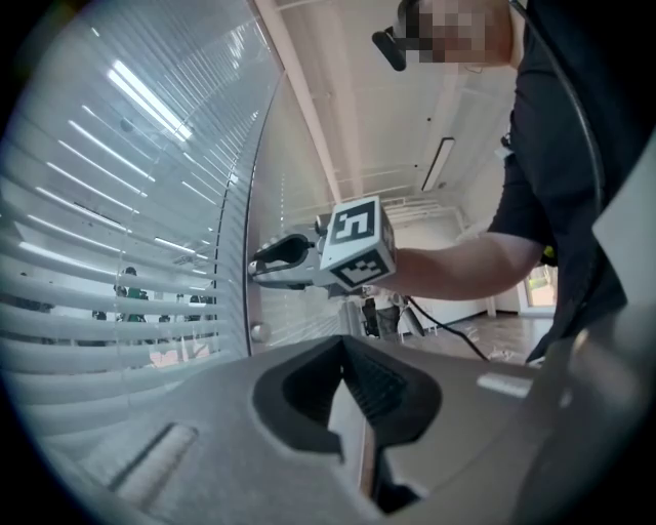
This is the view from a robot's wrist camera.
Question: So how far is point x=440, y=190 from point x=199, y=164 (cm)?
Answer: 433.2

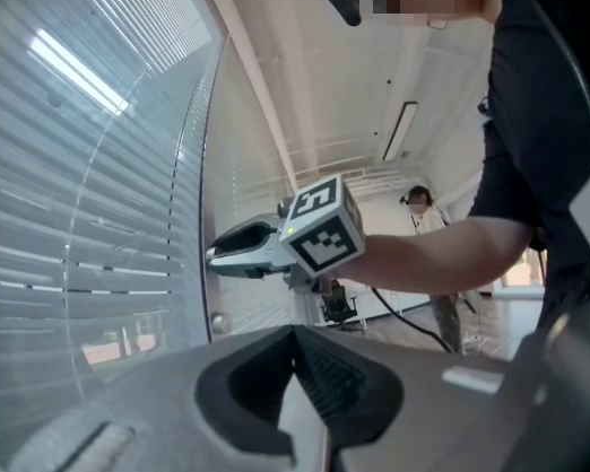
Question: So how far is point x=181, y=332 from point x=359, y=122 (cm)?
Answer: 330.8

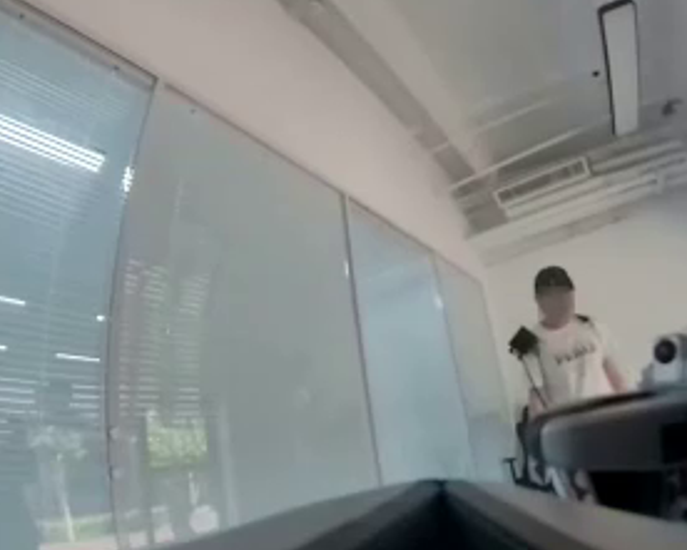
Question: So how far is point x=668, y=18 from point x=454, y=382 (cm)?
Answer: 292.6

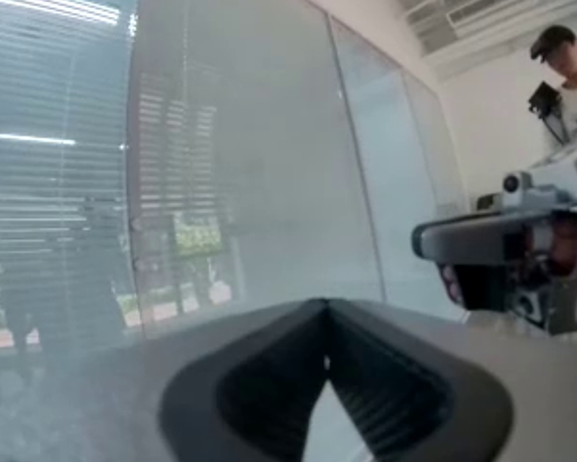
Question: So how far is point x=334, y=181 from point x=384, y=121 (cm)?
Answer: 73.7

